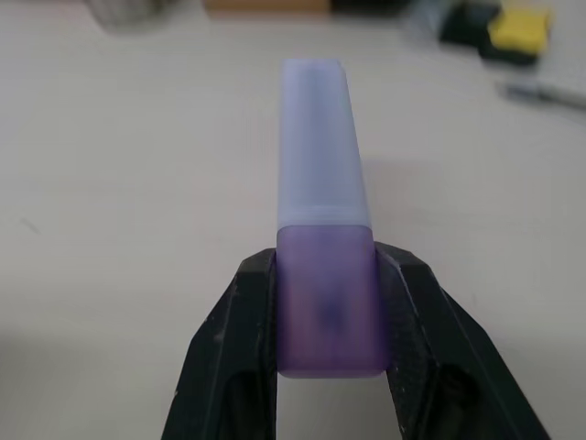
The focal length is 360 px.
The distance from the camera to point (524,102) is 24.5 centimetres.
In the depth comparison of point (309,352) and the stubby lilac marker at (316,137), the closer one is point (309,352).
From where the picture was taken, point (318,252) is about 8.7 centimetres away.
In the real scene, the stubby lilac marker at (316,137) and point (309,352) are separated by 6.3 centimetres, point to point.
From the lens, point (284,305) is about 8.1 centimetres away.
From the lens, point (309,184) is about 9.8 centimetres away.
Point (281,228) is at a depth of 9.4 centimetres.
